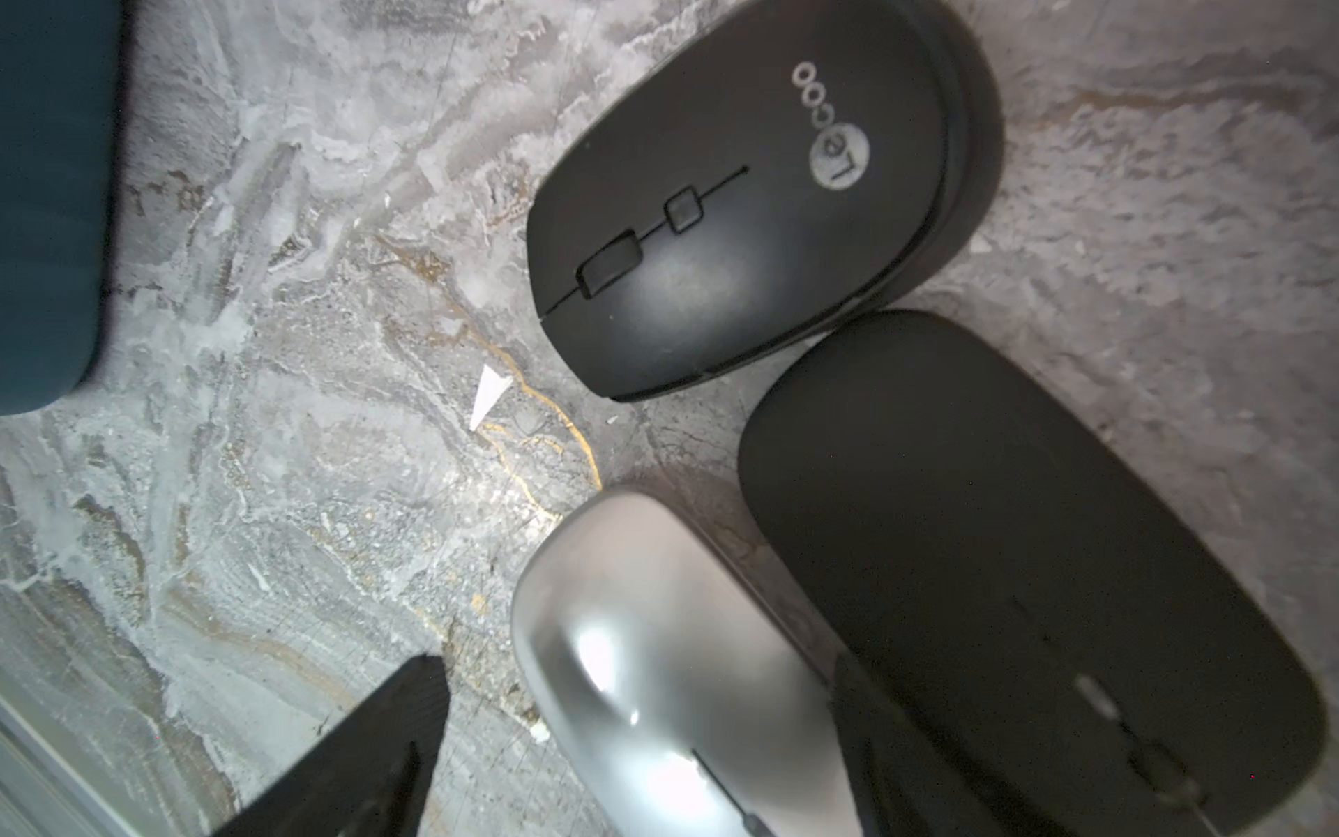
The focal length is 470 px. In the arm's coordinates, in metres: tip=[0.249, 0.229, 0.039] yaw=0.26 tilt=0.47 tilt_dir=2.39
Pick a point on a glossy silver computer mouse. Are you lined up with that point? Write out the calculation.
Glossy silver computer mouse: at (652, 622)
Where the gripper would land: (657, 653)
Error right in the picture ≈ -0.002 m
Error up in the picture ≈ 0.006 m
Picture right, in the arm's axes = (cos(yaw), sin(yaw)) = (cos(0.26), sin(0.26)) = (0.966, 0.257)
Picture up, in the arm's axes = (-sin(yaw), cos(yaw)) = (-0.257, 0.966)
Move = error right · picture right + error up · picture up = -0.002 · (0.966, 0.257) + 0.006 · (-0.257, 0.966) = (-0.003, 0.005) m
Target = tip + move = (0.249, 0.229) + (-0.003, 0.005) = (0.246, 0.234) m
Distance to move = √((-0.003)² + 0.005²) = 0.006 m
Lined up (within 0.02 m)? 0.006 < 0.02, so yes
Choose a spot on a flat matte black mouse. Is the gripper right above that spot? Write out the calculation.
Flat matte black mouse: at (1013, 543)
Where the gripper would land: (657, 653)
Error right in the picture ≈ 0.066 m
Error up in the picture ≈ 0.030 m
Picture right, in the arm's axes = (cos(yaw), sin(yaw)) = (cos(0.26), sin(0.26)) = (0.966, 0.257)
Picture up, in the arm's axes = (-sin(yaw), cos(yaw)) = (-0.257, 0.966)
Move = error right · picture right + error up · picture up = 0.066 · (0.966, 0.257) + 0.030 · (-0.257, 0.966) = (0.056, 0.046) m
Target = tip + move = (0.249, 0.229) + (0.056, 0.046) = (0.305, 0.275) m
Distance to move = √(0.056² + 0.046²) = 0.072 m
Lined up (within 0.02 m)? 0.072 ≥ 0.02, so no
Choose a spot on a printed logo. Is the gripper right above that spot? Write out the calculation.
Printed logo: at (840, 157)
Where the gripper would land: (657, 653)
Error right in the picture ≈ 0.034 m
Error up in the picture ≈ 0.091 m
Picture right, in the arm's axes = (cos(yaw), sin(yaw)) = (cos(0.26), sin(0.26)) = (0.966, 0.257)
Picture up, in the arm's axes = (-sin(yaw), cos(yaw)) = (-0.257, 0.966)
Move = error right · picture right + error up · picture up = 0.034 · (0.966, 0.257) + 0.091 · (-0.257, 0.966) = (0.009, 0.097) m
Target = tip + move = (0.249, 0.229) + (0.009, 0.097) = (0.258, 0.326) m
Distance to move = √(0.009² + 0.097²) = 0.097 m
Lined up (within 0.02 m)? 0.097 ≥ 0.02, so no
